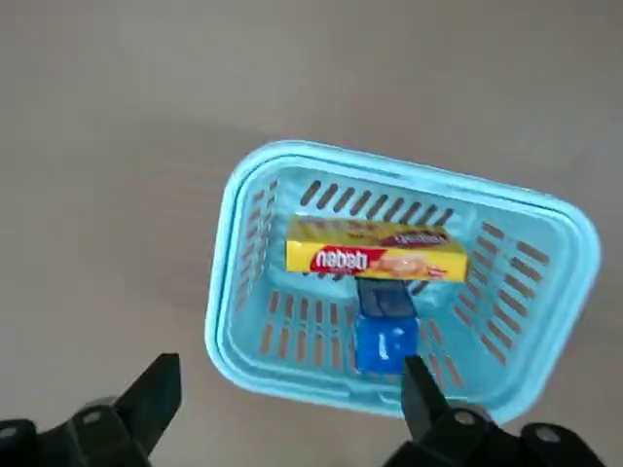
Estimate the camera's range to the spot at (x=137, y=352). 553 millimetres
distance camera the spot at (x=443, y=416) 98 millimetres
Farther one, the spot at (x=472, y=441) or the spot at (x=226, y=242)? the spot at (x=226, y=242)
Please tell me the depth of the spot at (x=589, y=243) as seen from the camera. 315 millimetres
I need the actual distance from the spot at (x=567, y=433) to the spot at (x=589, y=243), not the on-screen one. 288 millimetres
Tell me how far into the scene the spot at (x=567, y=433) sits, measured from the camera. 89 millimetres
